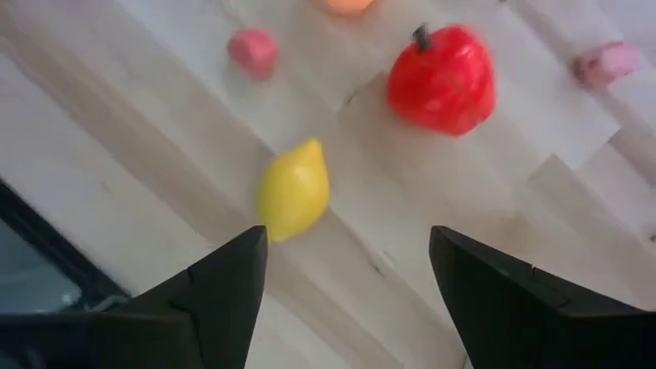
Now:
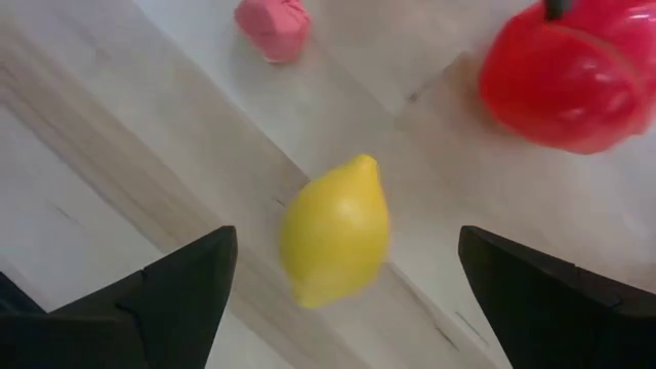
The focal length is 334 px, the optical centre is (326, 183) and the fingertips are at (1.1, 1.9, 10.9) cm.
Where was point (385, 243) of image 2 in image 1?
[327, 195]
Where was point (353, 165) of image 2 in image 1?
[304, 145]
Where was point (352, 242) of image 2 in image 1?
[303, 195]
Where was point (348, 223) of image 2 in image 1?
[301, 183]
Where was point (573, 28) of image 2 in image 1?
[431, 59]
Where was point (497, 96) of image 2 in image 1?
[395, 99]
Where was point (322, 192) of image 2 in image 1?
[284, 162]
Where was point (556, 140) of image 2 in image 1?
[432, 126]
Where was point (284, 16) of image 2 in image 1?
[260, 47]
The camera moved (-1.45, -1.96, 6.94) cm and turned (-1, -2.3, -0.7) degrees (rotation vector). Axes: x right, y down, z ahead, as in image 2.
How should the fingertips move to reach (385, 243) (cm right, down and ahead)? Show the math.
Match in image 1: (327, 195)
Lens distortion: small
Corrected for the turn = (327, 195) rotated by (1, 2.3, 0.7) degrees = (340, 189)
Parallax in y = 189 - 243 = -54 px
Pixels from centre = 189 - 183 = 6 px
Depth = (focal length * move down - pixels from centre * move ahead) / parallax = (334 * (-1.96) - 6 * 6.94) / (-54) = (-654.64 - 41.64) / (-54) = -696.28 / (-54) = 12.9 cm
Right of the camera = (x - centre x) * depth / focal length = (385 - 326) * 12.9 / 334 = 2.3 cm
Down from the camera = (y - centre y) * depth / focal length = (243 - 183) * 12.9 / 334 = 2.3 cm
From the fingertips = (right, down, depth) - fingertips = (2.3, 2.3, 12.9) - (1.1, 1.9, 10.9) = (1.2, 0.4, 2.0) cm
Between the fingers? no
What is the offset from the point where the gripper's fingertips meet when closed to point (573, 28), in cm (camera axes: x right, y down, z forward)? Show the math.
Match in image 1: (431, 59)
Lens distortion: small
Corrected for the turn = (431, 59) rotated by (1, 2.3, 0.7) degrees = (448, 52)
Parallax in x = 448 - 573 = -125 px
Pixels from centre = 448 - 326 = 122 px
Depth = (focal length * move right - pixels from centre * move ahead) / parallax = (334 * (-1.45) - 122 * 6.94) / (-125) = (-484.3 - 846.68) / (-125) = -1330.98 / (-125) = 10.6 cm
Right of the camera ~ 8.0 cm
Down from the camera ~ -5.0 cm
From the fingertips = (right, down, depth) - fingertips = (8.0, -5.0, 10.6) - (1.1, 1.9, 10.9) = (6.9, -6.9, -0.3) cm
Between the fingers? no
